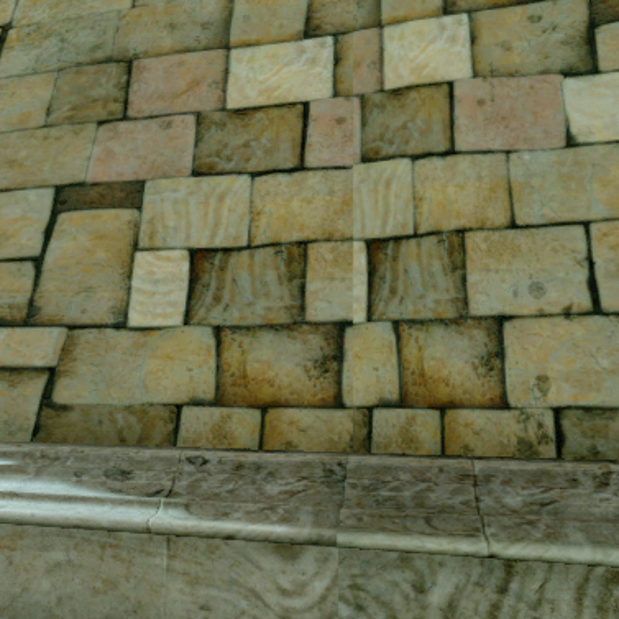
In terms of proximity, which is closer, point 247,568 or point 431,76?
point 247,568

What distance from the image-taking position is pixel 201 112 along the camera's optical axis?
2329 mm

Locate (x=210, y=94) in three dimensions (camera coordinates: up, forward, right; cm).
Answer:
(98, 234, -45)

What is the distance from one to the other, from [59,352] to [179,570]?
3.51 feet

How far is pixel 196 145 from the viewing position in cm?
229

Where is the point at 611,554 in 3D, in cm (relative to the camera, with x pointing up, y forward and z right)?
(-60, 133, 75)

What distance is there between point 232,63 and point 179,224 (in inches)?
31.7

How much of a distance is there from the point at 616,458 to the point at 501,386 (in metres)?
0.39

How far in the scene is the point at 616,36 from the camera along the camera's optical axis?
1.99m

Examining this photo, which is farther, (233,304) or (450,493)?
(233,304)

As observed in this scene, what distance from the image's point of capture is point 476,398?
5.91 ft

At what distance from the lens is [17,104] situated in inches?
102

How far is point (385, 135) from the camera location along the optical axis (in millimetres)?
2105

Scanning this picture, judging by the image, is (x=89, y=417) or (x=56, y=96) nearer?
(x=89, y=417)

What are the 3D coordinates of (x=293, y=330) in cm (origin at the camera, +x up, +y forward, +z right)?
(-8, 200, -6)

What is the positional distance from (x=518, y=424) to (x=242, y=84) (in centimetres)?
180

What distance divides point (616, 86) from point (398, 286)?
44.1 inches

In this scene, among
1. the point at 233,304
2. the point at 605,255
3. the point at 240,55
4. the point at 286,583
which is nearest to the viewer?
the point at 286,583

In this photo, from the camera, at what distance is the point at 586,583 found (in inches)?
53.8

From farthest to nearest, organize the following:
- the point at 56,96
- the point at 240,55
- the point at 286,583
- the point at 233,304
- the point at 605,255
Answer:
the point at 56,96 > the point at 240,55 > the point at 233,304 > the point at 605,255 > the point at 286,583

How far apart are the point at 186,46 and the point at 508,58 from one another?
1452mm

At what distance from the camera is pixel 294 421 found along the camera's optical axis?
1.92 m

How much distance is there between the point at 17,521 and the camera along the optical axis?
1.70 meters
